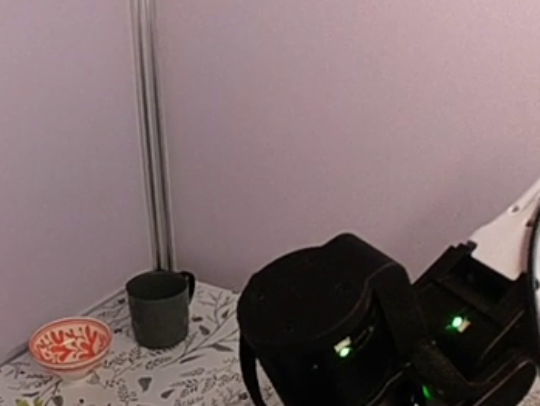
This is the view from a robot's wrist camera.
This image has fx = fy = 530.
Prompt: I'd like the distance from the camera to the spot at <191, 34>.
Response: 0.854 metres.

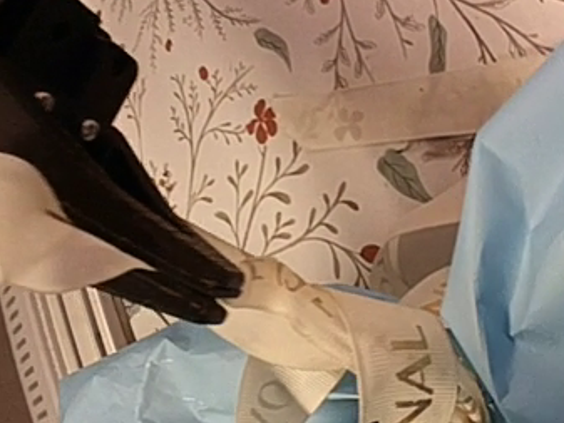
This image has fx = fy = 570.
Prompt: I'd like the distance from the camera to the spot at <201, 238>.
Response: 0.132 metres.

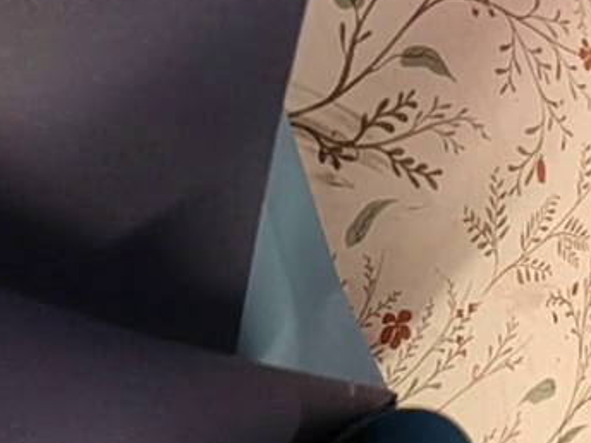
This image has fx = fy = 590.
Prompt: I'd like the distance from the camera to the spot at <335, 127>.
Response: 0.184 metres.

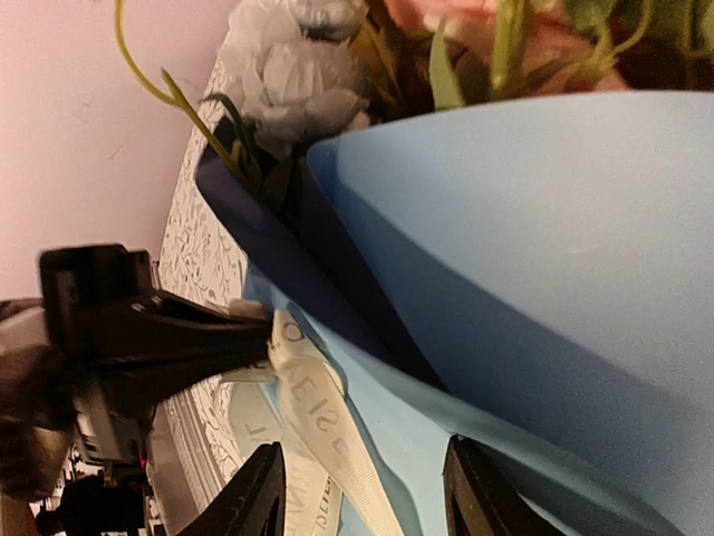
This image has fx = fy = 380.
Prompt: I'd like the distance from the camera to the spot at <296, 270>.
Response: 0.116 metres.

